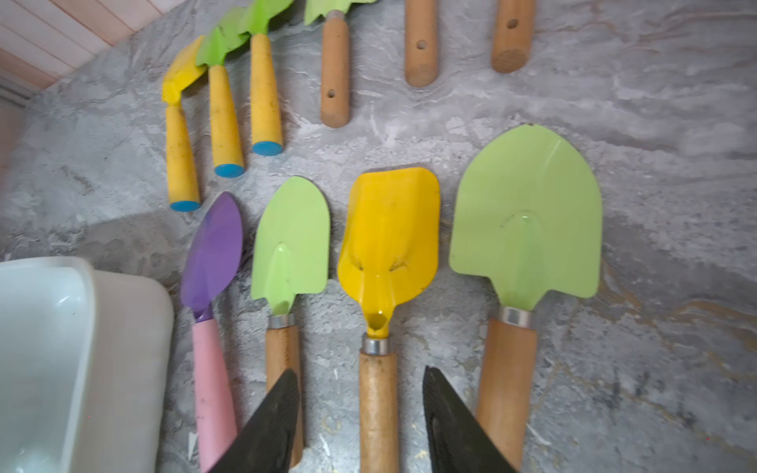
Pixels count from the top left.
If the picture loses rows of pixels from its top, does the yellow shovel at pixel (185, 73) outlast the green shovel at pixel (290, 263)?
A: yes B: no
B

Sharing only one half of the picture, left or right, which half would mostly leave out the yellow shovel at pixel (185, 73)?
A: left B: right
B

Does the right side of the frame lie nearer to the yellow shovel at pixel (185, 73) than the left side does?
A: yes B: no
B

